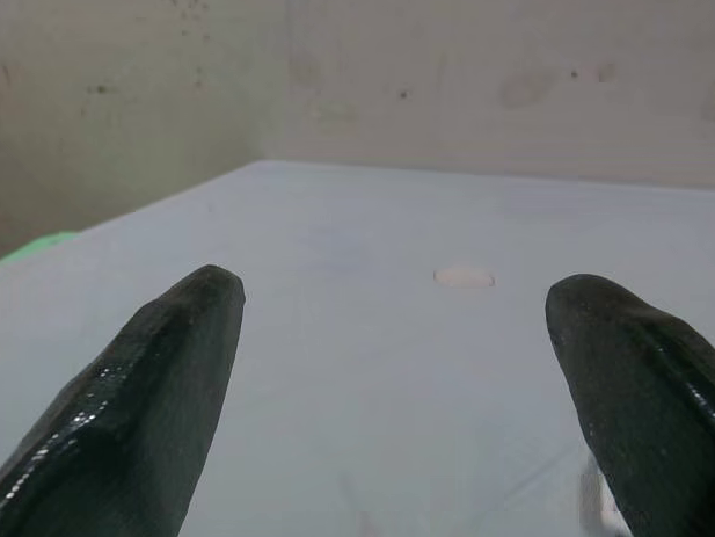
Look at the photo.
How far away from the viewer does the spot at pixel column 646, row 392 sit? 7.0 centimetres
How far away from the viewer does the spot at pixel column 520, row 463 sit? 22.6 centimetres
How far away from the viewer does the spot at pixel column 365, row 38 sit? 80.7 centimetres
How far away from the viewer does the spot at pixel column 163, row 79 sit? 88.7 centimetres
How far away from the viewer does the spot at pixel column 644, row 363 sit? 7.0 centimetres
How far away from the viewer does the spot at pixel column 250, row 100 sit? 86.5 centimetres
